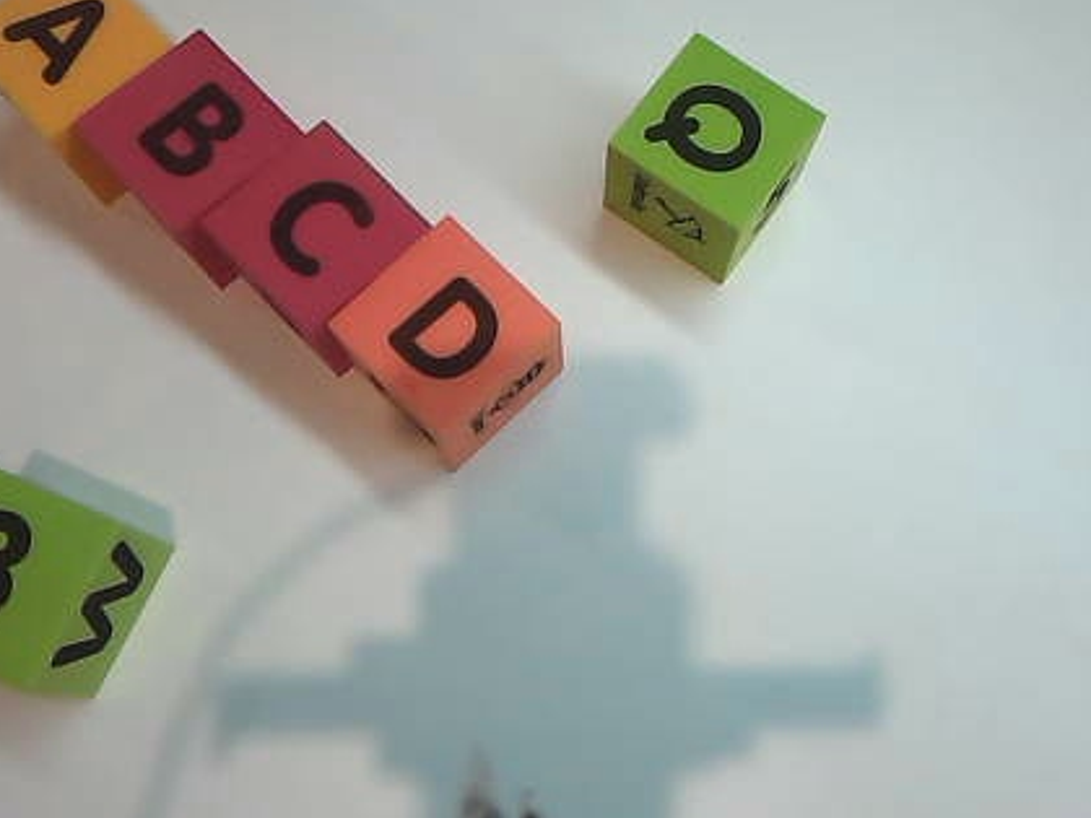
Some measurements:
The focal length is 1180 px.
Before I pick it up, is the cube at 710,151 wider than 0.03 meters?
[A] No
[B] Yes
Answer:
[B] Yes
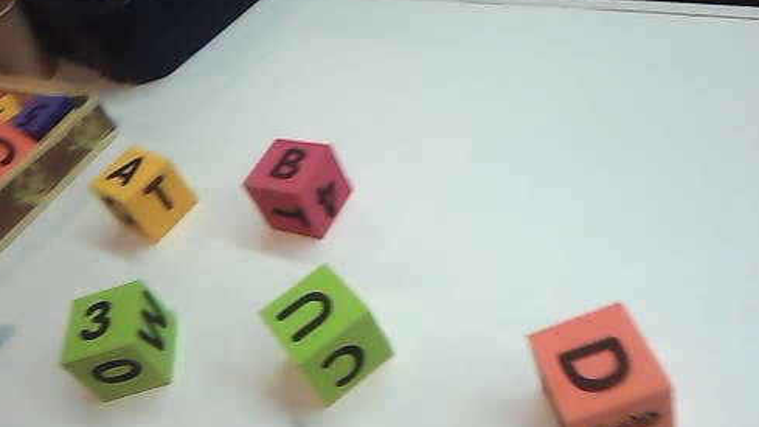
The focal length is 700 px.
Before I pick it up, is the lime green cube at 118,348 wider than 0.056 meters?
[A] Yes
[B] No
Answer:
[A] Yes
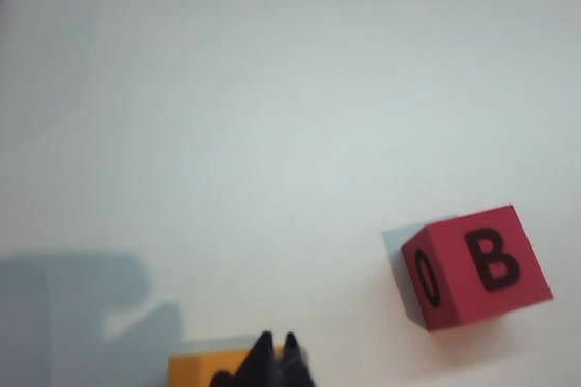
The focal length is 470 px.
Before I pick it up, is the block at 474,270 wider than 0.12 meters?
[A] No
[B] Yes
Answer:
[A] No
